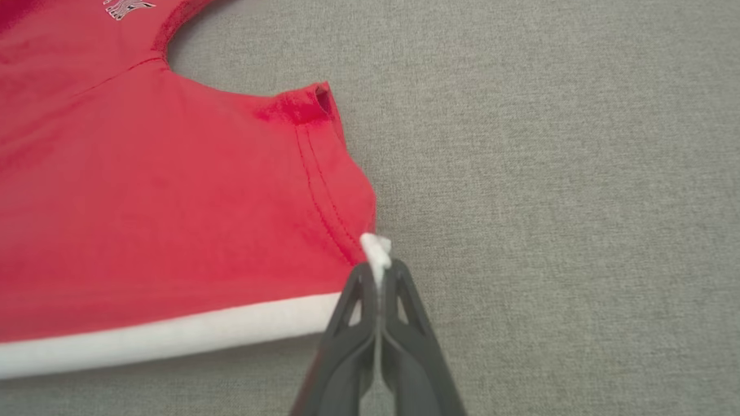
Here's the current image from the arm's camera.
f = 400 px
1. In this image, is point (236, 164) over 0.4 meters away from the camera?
Nope.
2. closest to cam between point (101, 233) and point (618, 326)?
Going with point (618, 326).
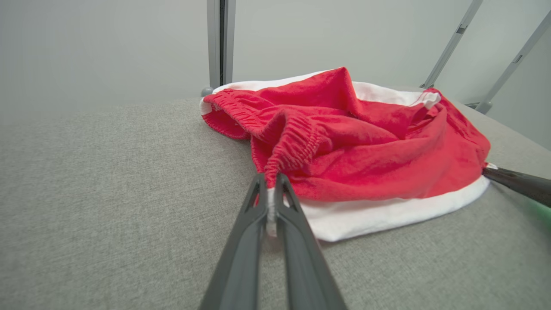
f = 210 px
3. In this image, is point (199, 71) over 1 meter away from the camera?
Nope.
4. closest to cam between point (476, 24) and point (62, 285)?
Going with point (62, 285).
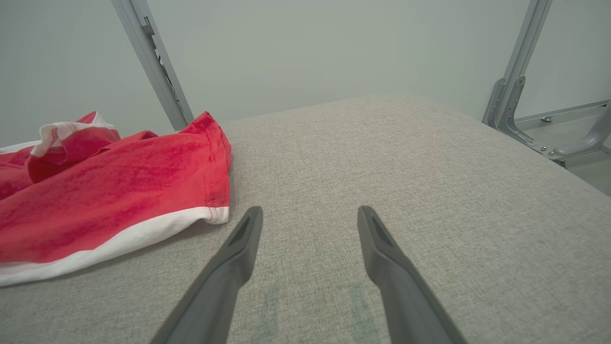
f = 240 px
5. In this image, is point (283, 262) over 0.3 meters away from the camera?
Nope.
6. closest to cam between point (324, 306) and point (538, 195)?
Going with point (324, 306).
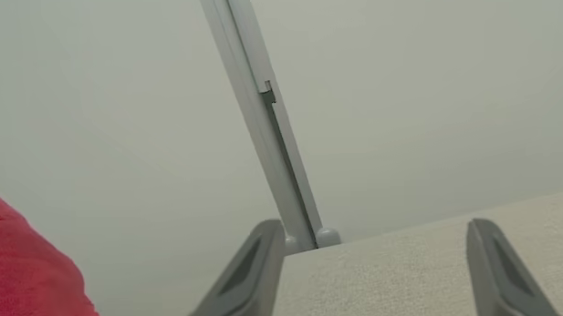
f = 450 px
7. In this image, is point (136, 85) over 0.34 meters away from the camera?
Yep.
